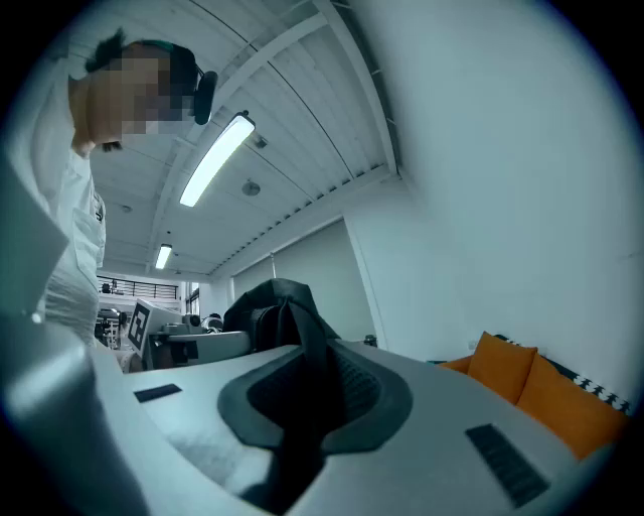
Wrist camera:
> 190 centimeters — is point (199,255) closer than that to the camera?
no
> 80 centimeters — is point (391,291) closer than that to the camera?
no
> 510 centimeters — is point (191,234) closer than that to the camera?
yes
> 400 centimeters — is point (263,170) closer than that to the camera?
yes
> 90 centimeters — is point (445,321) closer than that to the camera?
no
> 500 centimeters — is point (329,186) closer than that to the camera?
yes
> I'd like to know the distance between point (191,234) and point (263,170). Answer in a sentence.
A string stretched from point (191,234) to point (263,170) would measure 193 centimeters.
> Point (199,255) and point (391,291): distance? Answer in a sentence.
The Euclidean distance from point (199,255) to point (391,291) measures 403 centimeters.
